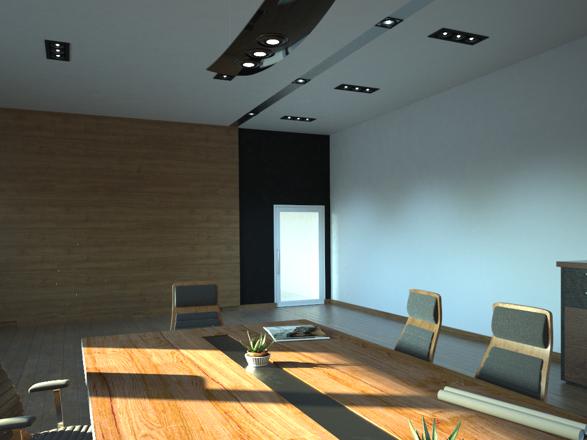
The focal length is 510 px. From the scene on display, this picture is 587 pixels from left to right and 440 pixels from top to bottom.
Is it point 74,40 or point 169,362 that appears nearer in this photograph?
point 169,362

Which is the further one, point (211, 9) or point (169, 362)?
point (211, 9)

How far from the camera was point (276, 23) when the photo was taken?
2447 millimetres

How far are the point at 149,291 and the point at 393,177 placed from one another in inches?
196

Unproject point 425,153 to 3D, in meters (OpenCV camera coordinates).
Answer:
(2.14, -1.45, 8.21)

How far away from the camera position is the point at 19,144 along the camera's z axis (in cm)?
865

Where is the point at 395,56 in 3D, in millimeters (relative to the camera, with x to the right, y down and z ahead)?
(1260, -2304, 6252)

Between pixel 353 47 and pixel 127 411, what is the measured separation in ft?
16.6

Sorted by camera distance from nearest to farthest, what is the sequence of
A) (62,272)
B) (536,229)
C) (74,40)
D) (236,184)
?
(74,40), (536,229), (62,272), (236,184)

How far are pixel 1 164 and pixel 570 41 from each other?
859 cm

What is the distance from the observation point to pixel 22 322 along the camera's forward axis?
868cm

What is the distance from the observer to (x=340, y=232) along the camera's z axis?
10819mm

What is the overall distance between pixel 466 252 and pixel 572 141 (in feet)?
7.06

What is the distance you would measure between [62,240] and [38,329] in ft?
5.13

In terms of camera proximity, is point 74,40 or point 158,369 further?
point 74,40

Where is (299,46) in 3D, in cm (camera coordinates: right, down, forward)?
(7, -229, 590)

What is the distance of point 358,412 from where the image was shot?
2.09 metres

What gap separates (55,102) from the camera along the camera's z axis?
27.1 ft

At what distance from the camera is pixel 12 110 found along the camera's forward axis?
860 cm

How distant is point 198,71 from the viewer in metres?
6.75

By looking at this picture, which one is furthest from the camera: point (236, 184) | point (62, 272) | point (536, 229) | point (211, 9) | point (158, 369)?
point (236, 184)

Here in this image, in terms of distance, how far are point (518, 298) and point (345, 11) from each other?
4.14m

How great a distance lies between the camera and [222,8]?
192 inches
